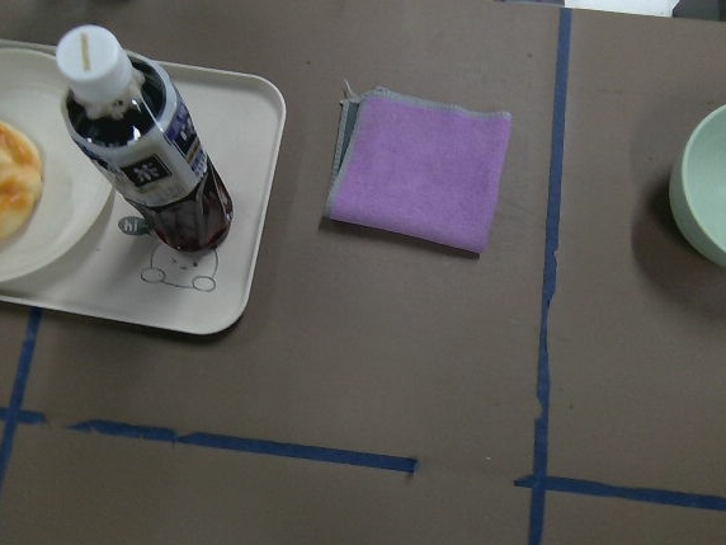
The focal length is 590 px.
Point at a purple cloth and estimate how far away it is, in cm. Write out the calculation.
Pixel: (419, 164)
Edge pixels: (337, 152), (498, 183)
Size in pixels = sqrt((498 - 337)^2 + (183 - 152)^2) = 164 px
True size ≈ 13.0 cm
Distance = focal length * true size / size in pixels = 590 * 13.0 / 164 = 46.8 cm
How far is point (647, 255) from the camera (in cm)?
45.9
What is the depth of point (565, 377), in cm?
44.0
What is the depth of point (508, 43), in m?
0.502
